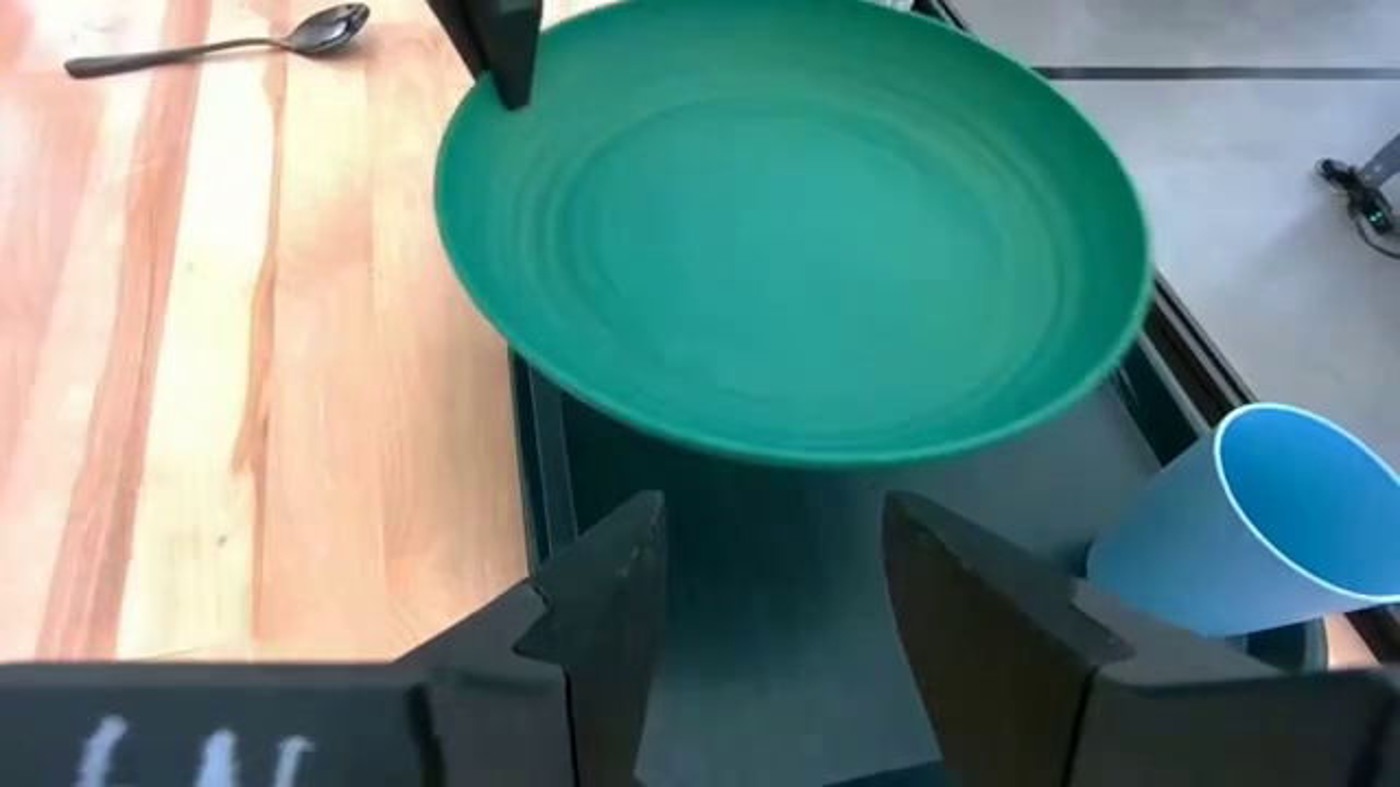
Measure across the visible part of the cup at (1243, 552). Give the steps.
True span ≈ 8.7 cm
Edge pixels: (1243, 407), (1243, 632)
Span in pixels = 632 - 407 = 225 px
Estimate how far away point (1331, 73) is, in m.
2.60
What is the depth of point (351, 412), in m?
0.32
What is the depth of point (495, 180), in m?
0.27
